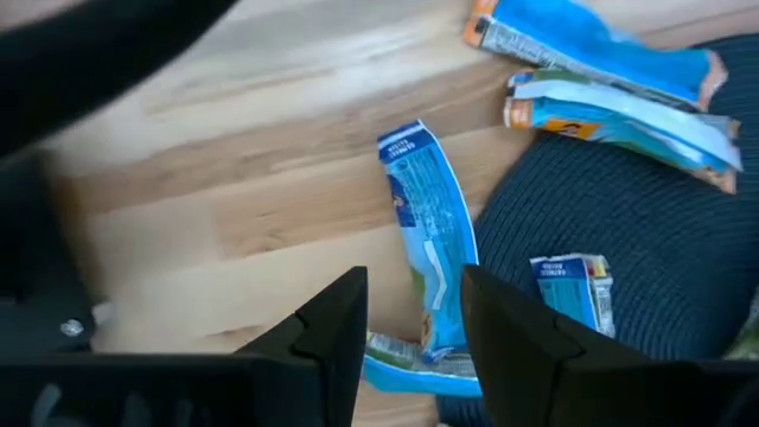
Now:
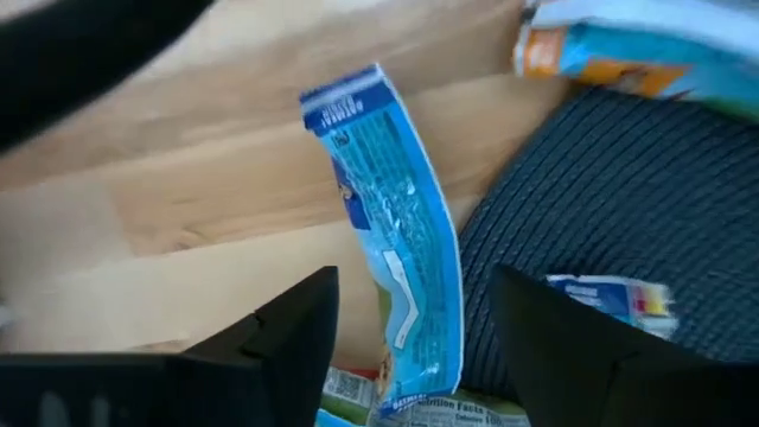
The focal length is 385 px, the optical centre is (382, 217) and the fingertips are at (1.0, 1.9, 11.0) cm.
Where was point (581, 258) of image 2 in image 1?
[551, 245]
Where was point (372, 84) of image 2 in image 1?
[418, 131]
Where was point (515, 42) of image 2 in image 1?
[503, 106]
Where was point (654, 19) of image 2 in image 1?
[580, 95]
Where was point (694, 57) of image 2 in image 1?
[604, 117]
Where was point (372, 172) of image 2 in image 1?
[421, 186]
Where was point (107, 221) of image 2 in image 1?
[204, 231]
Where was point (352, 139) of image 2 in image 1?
[409, 165]
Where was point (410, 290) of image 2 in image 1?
[442, 269]
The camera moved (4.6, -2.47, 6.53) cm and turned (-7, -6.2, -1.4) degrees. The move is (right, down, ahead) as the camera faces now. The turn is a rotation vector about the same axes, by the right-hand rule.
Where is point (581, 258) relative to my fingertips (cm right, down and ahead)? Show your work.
In image 1: (551, 245)
Lens distortion: small
Without the rotation = (551, 245) rotated by (7, 6.2, 1.4) degrees = (603, 203)
Disparity in y = 203 - 258 = -55 px
Pixels from centre = 203 - 217 = -14 px
Depth = (focal length * move down - pixels from centre * move ahead) / disparity = (385 * (-2.47) - (-14) * 6.53) / (-55) = (-950.95 - (-91.42)) / (-55) = -859.53 / (-55) = 15.6 cm
Right of the camera = (x - centre x) * depth / focal length = (581 - 382) * 15.6 / 385 = 8.1 cm
Down from the camera = (y - centre y) * depth / focal length = (258 - 217) * 15.6 / 385 = 1.7 cm
From the fingertips = (right, down, depth) - fingertips = (8.1, 1.7, 15.6) - (1.0, 1.9, 11.0) = (7.1, -0.2, 4.6) cm
Between the fingers? no
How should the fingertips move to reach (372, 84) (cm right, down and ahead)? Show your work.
In image 1: (418, 131)
Lens distortion: small
Without the rotation = (418, 131) rotated by (7, 6.2, 1.4) degrees = (466, 79)
Disparity in x = 466 - 372 = 94 px
Pixels from centre = 466 - 382 = 84 px
Depth = (focal length * move right - pixels from centre * move ahead) / disparity = (385 * 4.6 - 84 * 6.53) / 94 = (1771 - 548.52) / 94 = 1222.48 / 94 = 13.0 cm
Right of the camera = (x - centre x) * depth / focal length = (372 - 382) * 13.0 / 385 = -0.3 cm
Down from the camera = (y - centre y) * depth / focal length = (84 - 217) * 13.0 / 385 = -4.5 cm
From the fingertips = (right, down, depth) - fingertips = (-0.3, -4.5, 13.0) - (1.0, 1.9, 11.0) = (-1.3, -6.4, 2.0) cm
Between the fingers? no
